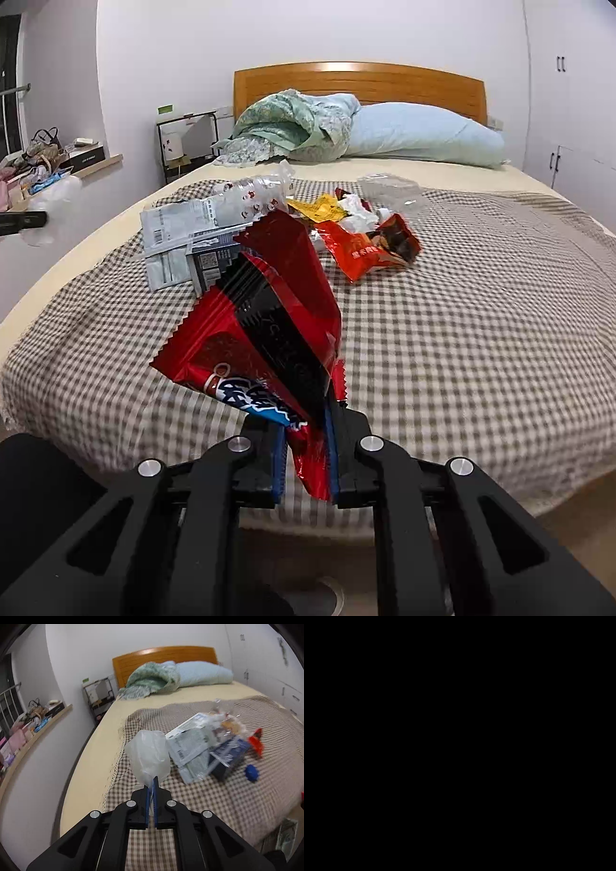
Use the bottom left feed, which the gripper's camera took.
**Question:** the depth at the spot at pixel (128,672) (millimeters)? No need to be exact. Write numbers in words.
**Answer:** One thousand four hundred forty-six millimetres

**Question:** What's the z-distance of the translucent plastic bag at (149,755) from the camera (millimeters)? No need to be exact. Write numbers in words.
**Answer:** One hundred thirty-two millimetres

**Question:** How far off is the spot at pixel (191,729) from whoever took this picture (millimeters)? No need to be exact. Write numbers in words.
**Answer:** Two hundred ninety-two millimetres

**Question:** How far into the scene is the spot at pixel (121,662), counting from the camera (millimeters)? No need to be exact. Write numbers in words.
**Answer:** One thousand three hundred forty-eight millimetres

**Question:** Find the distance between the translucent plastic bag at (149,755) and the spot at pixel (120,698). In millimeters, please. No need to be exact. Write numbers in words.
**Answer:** One thousand one hundred eighty millimetres

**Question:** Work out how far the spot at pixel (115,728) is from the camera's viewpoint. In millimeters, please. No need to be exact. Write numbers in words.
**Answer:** Six hundred five millimetres

